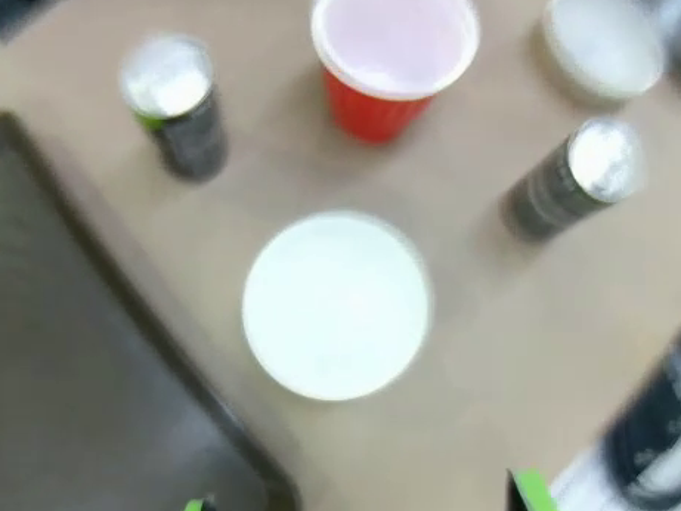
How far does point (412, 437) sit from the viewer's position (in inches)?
14.21

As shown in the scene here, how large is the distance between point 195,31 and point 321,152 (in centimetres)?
15.2

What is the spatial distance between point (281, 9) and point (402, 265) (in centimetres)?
24.6

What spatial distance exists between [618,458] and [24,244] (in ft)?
1.998

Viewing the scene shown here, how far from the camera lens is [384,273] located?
33.3cm

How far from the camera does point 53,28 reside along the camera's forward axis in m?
0.397

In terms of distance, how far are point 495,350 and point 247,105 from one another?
0.862ft

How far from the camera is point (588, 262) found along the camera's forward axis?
1.321 feet

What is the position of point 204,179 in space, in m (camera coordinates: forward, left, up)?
(0.376, 0.098, 0.056)

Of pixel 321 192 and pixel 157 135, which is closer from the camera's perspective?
pixel 157 135

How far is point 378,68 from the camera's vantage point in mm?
300

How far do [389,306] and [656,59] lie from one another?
334 mm

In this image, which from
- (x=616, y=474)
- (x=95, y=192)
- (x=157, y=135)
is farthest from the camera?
(x=616, y=474)

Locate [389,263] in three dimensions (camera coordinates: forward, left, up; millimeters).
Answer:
(334, -30, -5)

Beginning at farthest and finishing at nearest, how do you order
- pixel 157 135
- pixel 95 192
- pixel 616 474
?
pixel 616 474 → pixel 95 192 → pixel 157 135

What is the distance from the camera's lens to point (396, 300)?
1.084ft

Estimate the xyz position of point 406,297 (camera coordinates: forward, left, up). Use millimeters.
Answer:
(331, -41, -26)

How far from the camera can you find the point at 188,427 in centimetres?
34.3

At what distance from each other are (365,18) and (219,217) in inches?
6.75

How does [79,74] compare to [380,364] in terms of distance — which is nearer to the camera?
[380,364]

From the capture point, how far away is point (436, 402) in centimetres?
36.8

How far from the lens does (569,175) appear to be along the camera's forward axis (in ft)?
0.965

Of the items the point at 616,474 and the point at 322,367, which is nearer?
the point at 322,367
